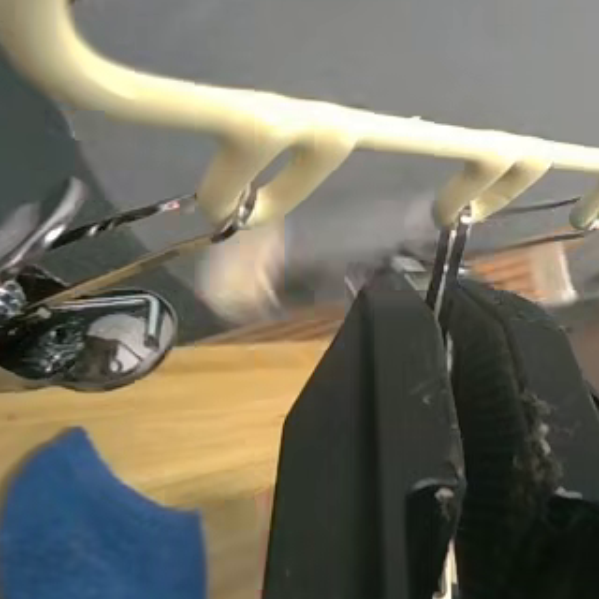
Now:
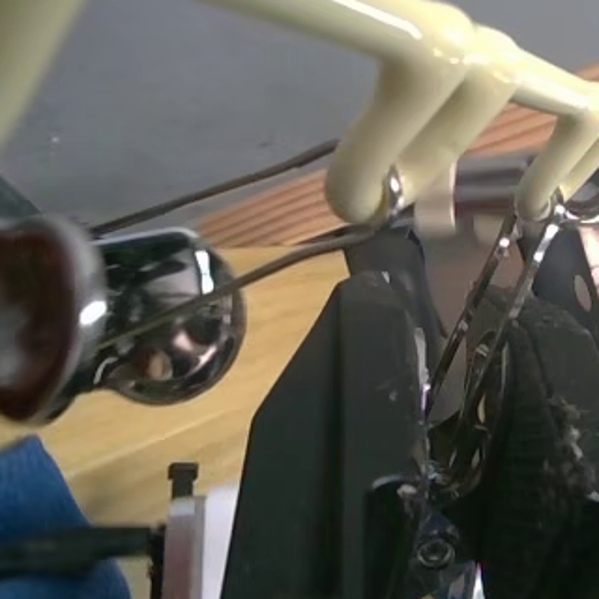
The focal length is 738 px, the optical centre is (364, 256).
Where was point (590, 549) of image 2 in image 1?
on the gripper
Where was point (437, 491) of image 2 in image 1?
on the gripper
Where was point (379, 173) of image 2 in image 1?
moved
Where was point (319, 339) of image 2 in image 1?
on the gripper
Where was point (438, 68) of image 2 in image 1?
moved
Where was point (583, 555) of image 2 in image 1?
on the gripper
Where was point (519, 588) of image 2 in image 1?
on the gripper
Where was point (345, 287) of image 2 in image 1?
on the gripper
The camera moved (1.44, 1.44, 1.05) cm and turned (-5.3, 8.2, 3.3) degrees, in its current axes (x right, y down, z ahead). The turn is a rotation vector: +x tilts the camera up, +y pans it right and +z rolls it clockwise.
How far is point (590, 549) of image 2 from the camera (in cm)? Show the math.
Match in image 1: it moves with the camera, so can't triangulate
Estimated depth ≈ 6.2 cm
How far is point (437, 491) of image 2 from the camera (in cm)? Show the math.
Match in image 1: it moves with the camera, so can't triangulate
Estimated depth ≈ 8.0 cm
